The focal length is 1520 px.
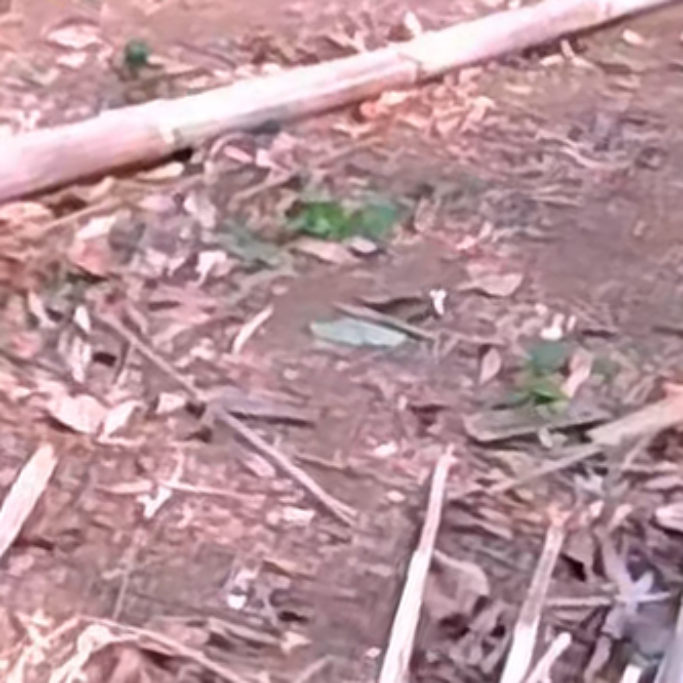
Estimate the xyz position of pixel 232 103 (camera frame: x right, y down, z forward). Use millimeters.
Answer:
(-146, -325, 2133)

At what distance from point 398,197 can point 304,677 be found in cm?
91.2

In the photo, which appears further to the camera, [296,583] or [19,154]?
[19,154]

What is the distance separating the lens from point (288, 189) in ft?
6.202

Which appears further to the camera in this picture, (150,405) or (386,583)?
(150,405)

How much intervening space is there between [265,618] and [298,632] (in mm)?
31

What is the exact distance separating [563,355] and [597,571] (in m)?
0.367

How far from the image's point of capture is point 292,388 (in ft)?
4.847

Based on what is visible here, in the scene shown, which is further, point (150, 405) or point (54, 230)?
point (54, 230)

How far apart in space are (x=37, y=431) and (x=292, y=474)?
23.6 cm

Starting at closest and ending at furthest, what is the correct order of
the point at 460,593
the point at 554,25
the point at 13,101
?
the point at 460,593 → the point at 13,101 → the point at 554,25

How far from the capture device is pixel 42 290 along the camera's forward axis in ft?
5.424

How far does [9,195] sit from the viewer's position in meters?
1.859

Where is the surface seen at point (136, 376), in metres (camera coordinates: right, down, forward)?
(-0.195, 0.035, 1.491)

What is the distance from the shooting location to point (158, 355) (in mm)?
1531

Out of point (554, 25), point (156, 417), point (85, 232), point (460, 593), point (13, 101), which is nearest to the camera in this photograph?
point (460, 593)

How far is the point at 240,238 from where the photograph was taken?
1.770 m

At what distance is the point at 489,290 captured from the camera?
1.681 m

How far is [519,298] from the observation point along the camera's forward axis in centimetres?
165.5

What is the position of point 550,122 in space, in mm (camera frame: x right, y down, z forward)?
(294, -308, 2132)

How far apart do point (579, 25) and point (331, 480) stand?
140.4cm

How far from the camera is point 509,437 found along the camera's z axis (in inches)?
54.83

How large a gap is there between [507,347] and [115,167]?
635mm
